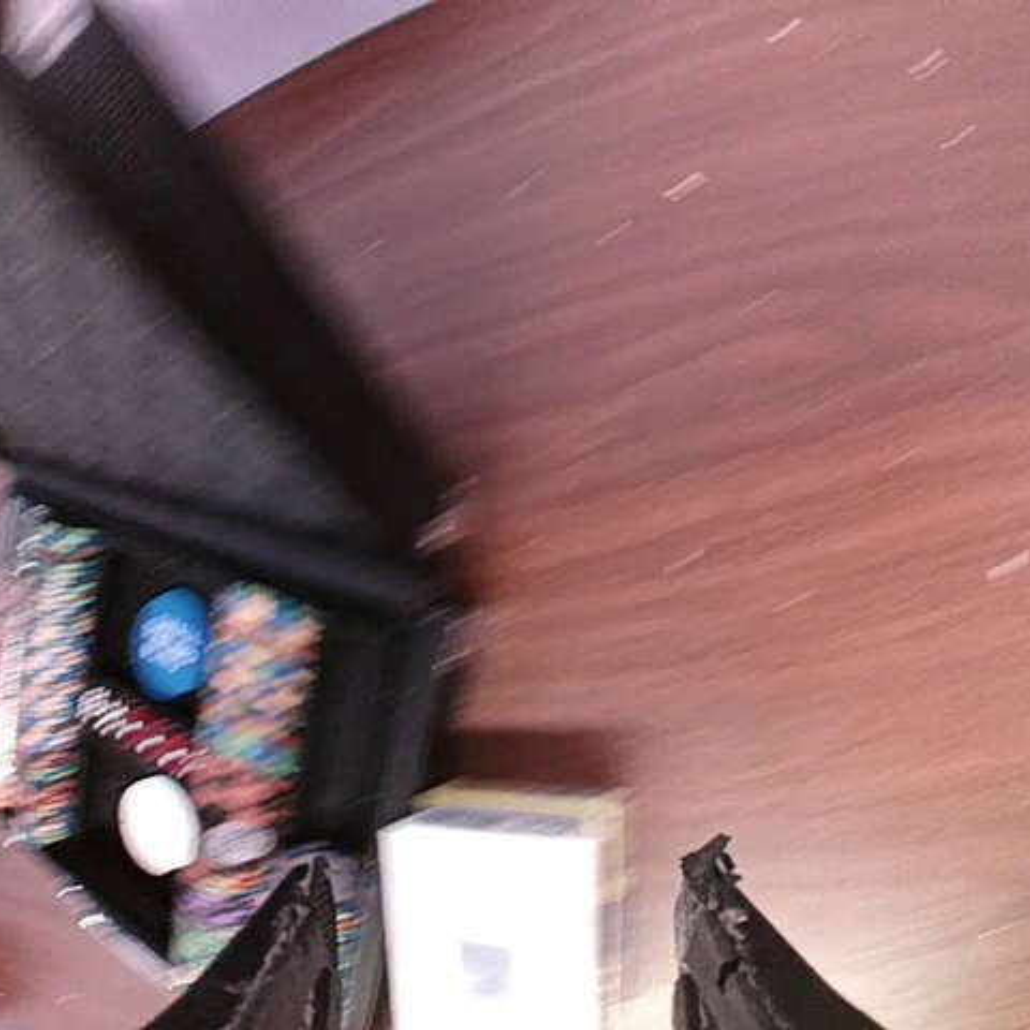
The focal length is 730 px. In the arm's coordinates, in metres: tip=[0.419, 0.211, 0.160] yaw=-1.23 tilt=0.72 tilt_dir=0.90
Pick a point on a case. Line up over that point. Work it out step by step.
Case: pixel (16, 226)
Going straight down, the gripper lands at: (693, 750)
Offset right in the image ~ -0.102 m
Offset up in the image ~ 0.124 m
Image right, in the arm's axes = (cos(yaw), sin(yaw)) = (cos(-1.23), sin(-1.23)) = (0.334, -0.942)
Image up, in the arm's axes = (-sin(yaw), cos(yaw)) = (0.942, 0.334)
Move = offset right * image right + offset up * image up = -0.102 * (0.334, -0.942) + 0.124 * (0.942, 0.334) = (0.083, 0.137) m
Goal = tip + move = (0.419, 0.211) + (0.083, 0.137) = (0.502, 0.348) m
Length of the move = sqrt(0.083**2 + 0.137**2) = 0.160 m
Lined up before moving (within 0.02 m)? 0.160 >= 0.02, so no
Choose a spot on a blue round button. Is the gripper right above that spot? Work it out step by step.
Blue round button: pixel (168, 644)
Going straight down, the gripper lands at: (693, 750)
Offset right in the image ~ -0.230 m
Offset up in the image ~ 0.034 m
Image right, in the arm's axes = (cos(yaw), sin(yaw)) = (cos(-1.23), sin(-1.23)) = (0.334, -0.942)
Image up, in the arm's axes = (-sin(yaw), cos(yaw)) = (0.942, 0.334)
Move = offset right * image right + offset up * image up = -0.230 * (0.334, -0.942) + 0.034 * (0.942, 0.334) = (-0.045, 0.228) m
Goal = tip + move = (0.419, 0.211) + (-0.045, 0.228) = (0.374, 0.439) m
Length of the move = sqrt((-0.045)**2 + 0.228**2) = 0.232 m
Lined up (within 0.02 m)? 0.232 >= 0.02, so no
